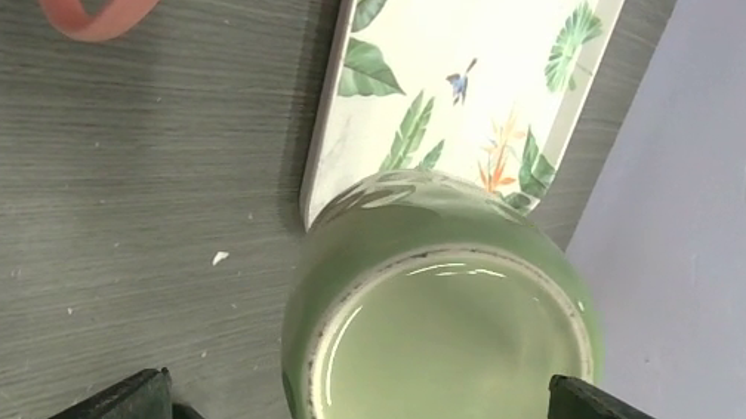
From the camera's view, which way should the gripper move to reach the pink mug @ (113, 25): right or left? Left
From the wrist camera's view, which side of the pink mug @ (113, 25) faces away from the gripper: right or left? Left
